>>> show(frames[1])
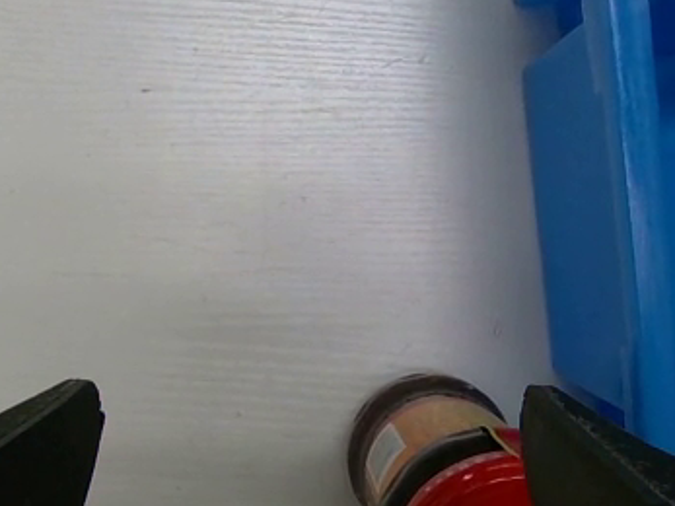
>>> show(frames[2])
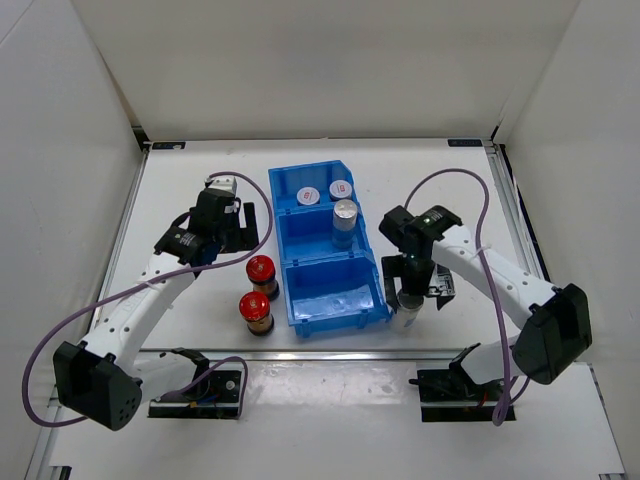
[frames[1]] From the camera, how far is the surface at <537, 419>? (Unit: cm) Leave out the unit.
13.5
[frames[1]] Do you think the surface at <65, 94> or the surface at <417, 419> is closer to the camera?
surface at <417, 419>
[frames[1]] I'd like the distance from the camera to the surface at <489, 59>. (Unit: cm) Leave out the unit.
31.8
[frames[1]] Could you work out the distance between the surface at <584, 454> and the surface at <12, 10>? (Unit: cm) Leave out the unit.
28.4
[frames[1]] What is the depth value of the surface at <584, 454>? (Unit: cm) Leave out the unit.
10.8
